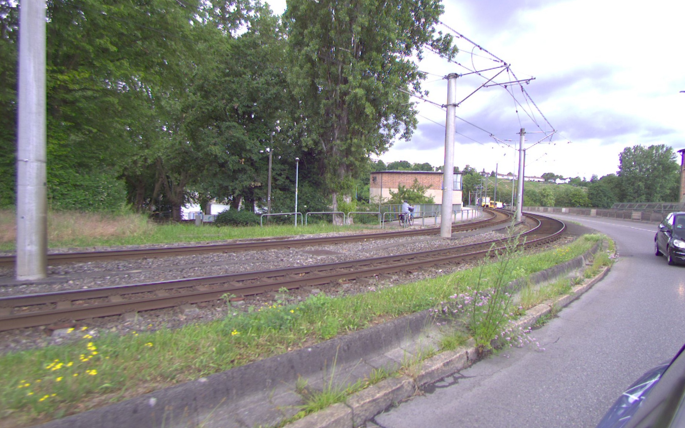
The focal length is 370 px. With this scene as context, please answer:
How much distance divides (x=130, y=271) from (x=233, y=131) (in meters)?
14.6

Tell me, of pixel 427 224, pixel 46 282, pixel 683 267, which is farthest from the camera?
pixel 427 224

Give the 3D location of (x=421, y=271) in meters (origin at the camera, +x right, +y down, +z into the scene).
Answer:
(1.67, 1.17, 7.76)

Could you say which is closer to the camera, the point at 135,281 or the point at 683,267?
the point at 135,281

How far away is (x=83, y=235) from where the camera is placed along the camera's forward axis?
36.8ft

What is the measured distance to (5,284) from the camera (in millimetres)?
5970

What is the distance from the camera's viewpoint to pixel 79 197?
14285 mm

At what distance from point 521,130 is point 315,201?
16.6 metres

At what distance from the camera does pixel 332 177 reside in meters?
22.0

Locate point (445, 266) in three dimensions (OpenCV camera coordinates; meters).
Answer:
(2.29, 1.13, 8.17)

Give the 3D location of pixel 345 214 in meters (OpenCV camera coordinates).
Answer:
(0.20, 0.01, 21.63)

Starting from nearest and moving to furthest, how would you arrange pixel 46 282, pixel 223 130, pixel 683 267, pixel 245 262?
1. pixel 46 282
2. pixel 245 262
3. pixel 683 267
4. pixel 223 130

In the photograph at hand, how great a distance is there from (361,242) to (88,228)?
896cm

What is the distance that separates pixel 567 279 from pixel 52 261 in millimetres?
10231

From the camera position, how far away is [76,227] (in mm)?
11306

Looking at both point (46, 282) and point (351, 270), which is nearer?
point (46, 282)

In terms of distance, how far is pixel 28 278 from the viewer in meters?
6.32

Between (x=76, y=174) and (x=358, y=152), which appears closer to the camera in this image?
(x=76, y=174)

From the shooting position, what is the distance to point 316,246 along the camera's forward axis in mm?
11408

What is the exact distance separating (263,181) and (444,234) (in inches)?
535

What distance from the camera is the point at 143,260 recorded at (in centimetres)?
825

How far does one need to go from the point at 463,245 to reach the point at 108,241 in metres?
11.5

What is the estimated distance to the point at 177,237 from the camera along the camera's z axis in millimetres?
12231
